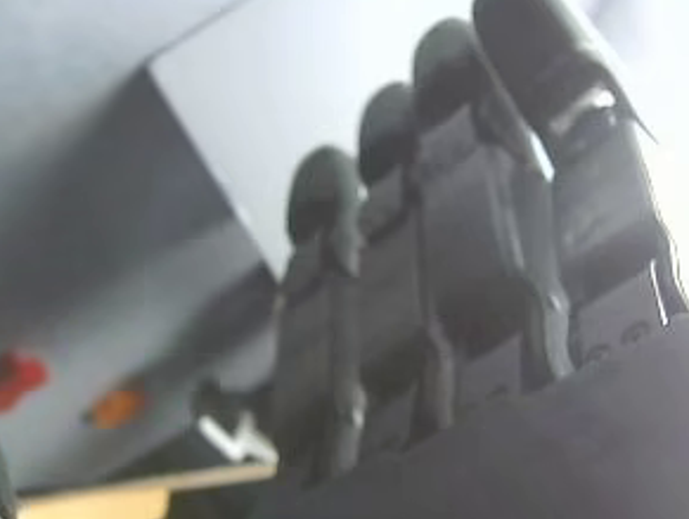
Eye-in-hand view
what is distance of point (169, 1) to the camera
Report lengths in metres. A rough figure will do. 0.28 m
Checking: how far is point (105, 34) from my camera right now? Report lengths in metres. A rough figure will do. 0.28 m
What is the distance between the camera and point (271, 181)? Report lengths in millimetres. 278 mm
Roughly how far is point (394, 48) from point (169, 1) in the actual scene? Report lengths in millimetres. 81 mm
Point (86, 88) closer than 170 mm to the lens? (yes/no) no
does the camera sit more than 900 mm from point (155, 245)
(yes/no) no
